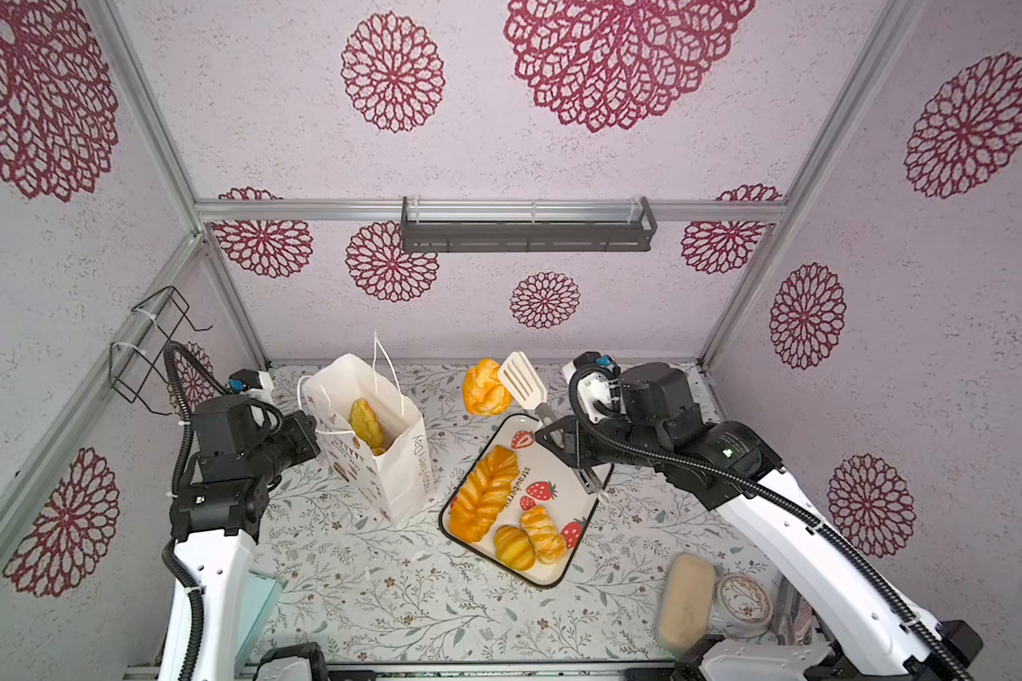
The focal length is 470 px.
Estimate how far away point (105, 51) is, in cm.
72.5
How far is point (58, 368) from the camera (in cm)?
65.7
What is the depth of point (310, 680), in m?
0.661
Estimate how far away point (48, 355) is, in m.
0.637
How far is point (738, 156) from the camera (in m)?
0.888
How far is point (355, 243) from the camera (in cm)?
102.3
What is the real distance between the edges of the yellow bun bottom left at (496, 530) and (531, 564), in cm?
8.9
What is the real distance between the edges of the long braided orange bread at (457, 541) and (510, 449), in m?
0.225
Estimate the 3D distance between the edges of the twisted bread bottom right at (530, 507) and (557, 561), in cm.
11.2
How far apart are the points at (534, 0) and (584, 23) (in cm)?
8.5
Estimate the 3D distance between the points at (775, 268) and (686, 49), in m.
0.497
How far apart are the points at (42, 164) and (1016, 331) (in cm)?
126.4
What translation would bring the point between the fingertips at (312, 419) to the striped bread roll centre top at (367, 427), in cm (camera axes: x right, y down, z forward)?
4.2, 2.2, 21.0
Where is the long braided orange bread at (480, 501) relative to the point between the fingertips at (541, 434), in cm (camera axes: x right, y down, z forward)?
-8.0, 15.0, 26.5
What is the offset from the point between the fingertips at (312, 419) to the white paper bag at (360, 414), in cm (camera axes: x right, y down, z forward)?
2.7, -0.5, 21.8
